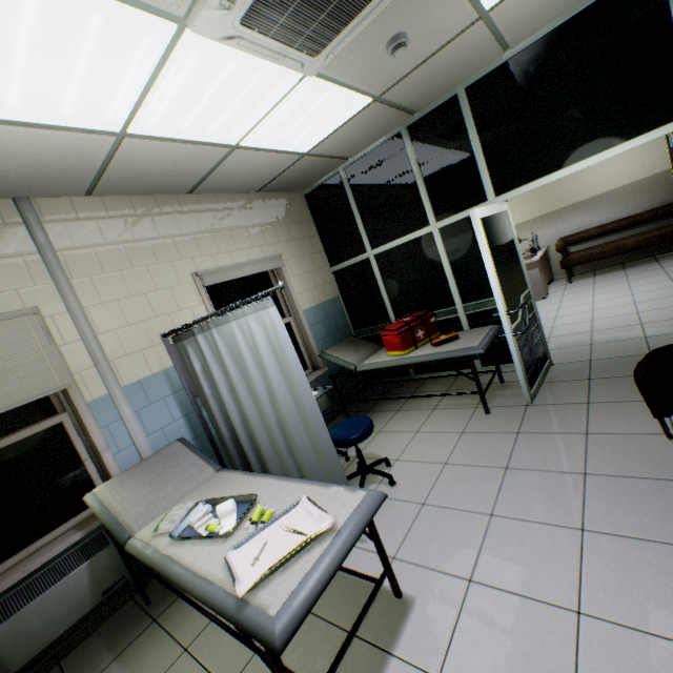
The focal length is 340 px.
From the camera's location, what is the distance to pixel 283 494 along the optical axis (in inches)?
79.0

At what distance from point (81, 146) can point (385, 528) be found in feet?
11.4

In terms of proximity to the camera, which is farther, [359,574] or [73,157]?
[73,157]

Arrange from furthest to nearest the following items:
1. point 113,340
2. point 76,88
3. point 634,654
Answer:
point 113,340, point 76,88, point 634,654

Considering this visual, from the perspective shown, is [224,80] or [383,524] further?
[383,524]

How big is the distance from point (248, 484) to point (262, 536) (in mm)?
654

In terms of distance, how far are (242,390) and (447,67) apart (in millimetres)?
3454

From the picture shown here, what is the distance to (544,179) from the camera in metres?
3.42

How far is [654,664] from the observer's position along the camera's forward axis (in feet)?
4.26

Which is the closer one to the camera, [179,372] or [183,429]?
[179,372]

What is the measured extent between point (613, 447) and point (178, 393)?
3676 mm

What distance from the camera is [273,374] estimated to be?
2.33 metres

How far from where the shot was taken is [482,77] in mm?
3461

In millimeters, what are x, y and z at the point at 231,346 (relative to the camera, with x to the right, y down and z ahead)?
(-779, 74, 2504)

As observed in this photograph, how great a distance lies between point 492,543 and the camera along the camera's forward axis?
2.04m

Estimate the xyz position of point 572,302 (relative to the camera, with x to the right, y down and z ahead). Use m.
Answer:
(4.24, -0.61, 6.05)

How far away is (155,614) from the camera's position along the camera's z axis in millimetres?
2479

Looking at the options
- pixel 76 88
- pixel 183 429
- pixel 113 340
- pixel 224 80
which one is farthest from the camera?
pixel 183 429

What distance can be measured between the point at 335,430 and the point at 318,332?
2154 millimetres

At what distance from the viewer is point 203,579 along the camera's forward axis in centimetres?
157

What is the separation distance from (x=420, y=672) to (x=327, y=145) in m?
4.41

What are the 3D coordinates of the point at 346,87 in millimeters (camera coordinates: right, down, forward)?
(85, -2118, 2865)

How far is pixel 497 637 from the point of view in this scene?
1.57 m
